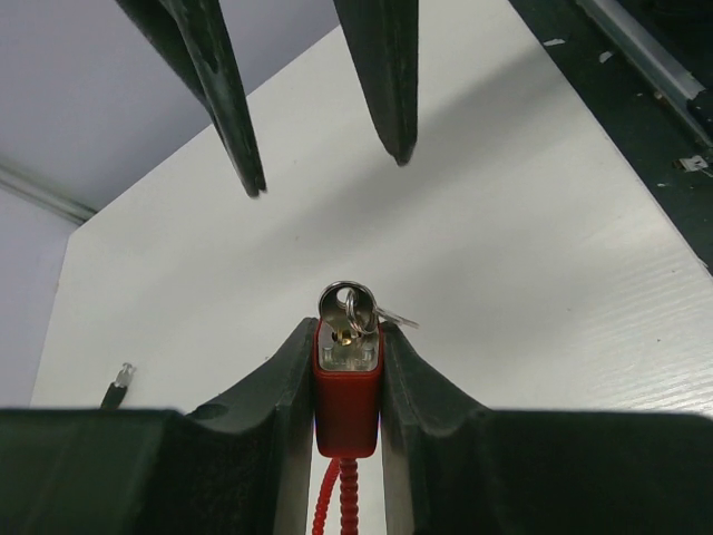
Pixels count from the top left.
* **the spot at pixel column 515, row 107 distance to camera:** 32.1 cm.
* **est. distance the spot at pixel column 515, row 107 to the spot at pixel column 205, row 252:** 33.4 cm.
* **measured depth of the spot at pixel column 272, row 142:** 48.3 cm.
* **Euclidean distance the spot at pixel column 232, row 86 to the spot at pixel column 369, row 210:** 27.3 cm.
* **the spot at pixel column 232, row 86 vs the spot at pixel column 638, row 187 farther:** The spot at pixel column 638, row 187.
